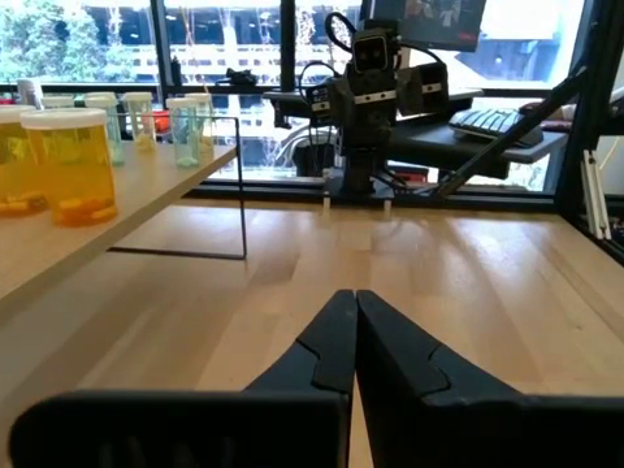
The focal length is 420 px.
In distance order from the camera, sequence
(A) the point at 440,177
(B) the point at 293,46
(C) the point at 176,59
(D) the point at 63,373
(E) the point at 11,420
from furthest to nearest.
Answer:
1. (C) the point at 176,59
2. (B) the point at 293,46
3. (A) the point at 440,177
4. (D) the point at 63,373
5. (E) the point at 11,420

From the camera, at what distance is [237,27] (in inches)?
121.84

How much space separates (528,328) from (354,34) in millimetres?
422

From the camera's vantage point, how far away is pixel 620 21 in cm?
61.0

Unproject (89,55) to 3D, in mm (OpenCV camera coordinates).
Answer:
(-1643, -1317, 3104)

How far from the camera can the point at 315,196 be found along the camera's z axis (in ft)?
2.538

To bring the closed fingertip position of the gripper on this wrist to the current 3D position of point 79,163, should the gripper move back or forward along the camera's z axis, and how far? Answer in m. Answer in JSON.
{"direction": "forward", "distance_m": 0.144}

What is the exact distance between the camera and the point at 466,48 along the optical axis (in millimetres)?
1289

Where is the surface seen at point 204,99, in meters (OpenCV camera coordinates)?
(-0.109, -0.137, 0.431)

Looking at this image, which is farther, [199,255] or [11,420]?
[199,255]

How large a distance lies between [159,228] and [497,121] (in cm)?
81.0

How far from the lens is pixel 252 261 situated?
550 millimetres

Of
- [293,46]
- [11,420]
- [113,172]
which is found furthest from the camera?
[293,46]

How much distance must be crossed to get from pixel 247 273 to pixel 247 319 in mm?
100

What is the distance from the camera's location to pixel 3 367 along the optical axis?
35.9 cm

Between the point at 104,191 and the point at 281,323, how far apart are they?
0.217 meters

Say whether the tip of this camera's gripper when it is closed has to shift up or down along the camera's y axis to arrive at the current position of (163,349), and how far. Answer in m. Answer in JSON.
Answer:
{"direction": "down", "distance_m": 0.085}

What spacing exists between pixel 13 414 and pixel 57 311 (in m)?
0.147

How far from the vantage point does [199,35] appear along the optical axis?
3119mm

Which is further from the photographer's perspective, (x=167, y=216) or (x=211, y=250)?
(x=167, y=216)

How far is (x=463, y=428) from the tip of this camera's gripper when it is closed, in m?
0.063

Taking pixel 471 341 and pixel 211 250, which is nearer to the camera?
pixel 471 341

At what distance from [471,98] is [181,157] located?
4.054 feet

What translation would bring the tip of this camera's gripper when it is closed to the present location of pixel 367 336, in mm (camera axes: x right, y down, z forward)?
(0, 1, -24)

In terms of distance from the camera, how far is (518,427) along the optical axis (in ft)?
0.119

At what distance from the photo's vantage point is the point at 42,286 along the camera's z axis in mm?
206

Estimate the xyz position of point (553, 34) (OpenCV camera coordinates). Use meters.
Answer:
(1.643, -1.360, 2.835)
